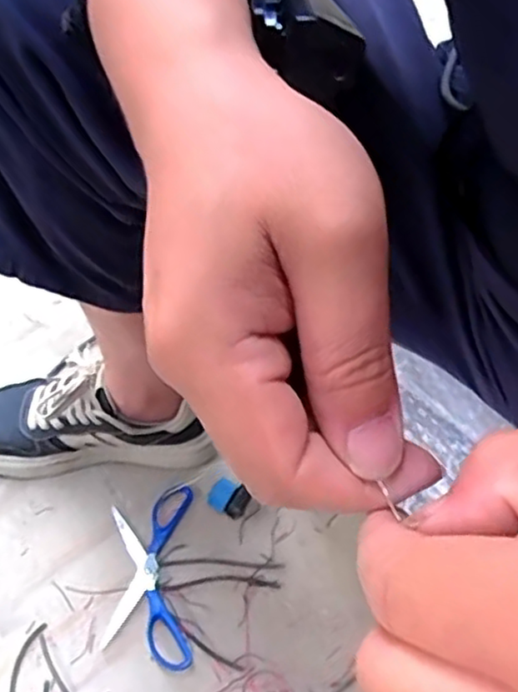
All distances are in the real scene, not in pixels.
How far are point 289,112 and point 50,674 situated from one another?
23.12 inches

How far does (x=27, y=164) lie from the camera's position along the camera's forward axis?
0.37 m

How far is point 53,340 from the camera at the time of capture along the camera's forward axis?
793 millimetres

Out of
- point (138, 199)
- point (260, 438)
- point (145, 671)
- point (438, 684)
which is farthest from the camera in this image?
point (145, 671)

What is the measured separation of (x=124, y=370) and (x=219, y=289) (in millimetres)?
432

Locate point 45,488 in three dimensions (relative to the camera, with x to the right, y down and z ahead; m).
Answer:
(-0.223, 0.149, 0.689)

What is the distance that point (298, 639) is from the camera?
0.63m

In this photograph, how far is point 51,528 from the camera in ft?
2.19

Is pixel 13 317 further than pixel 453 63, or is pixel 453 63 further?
pixel 13 317

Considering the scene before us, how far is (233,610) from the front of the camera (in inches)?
25.02

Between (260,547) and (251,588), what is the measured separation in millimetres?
41

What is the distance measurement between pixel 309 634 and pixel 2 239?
44.5cm

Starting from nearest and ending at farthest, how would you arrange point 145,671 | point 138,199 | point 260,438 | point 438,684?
point 438,684, point 260,438, point 138,199, point 145,671

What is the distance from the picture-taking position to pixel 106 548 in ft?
2.16

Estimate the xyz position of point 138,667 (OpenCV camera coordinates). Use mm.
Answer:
(-109, 289, 603)

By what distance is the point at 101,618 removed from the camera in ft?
2.05

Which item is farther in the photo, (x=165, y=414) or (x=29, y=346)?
(x=29, y=346)

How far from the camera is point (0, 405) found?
67.6 cm

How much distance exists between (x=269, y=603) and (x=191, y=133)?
55.7 cm

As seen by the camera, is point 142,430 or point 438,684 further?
point 142,430

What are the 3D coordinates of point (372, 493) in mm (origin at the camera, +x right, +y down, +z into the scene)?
(28, 37, 171)

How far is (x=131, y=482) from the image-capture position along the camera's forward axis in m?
0.70

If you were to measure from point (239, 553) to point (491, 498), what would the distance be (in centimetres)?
54.9
